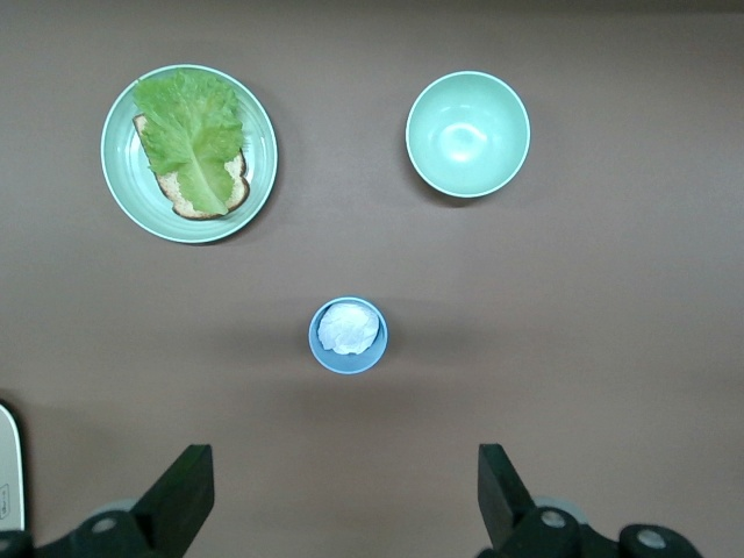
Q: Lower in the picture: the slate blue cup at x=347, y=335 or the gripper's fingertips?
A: The gripper's fingertips are lower in the picture.
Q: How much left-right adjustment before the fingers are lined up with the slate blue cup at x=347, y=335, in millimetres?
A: That's 22 millimetres left.
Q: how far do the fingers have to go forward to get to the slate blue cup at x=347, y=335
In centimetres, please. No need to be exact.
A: 34 centimetres in the pointing direction.
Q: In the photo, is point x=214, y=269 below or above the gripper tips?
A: Point x=214, y=269 appears above the gripper tips in the photo.
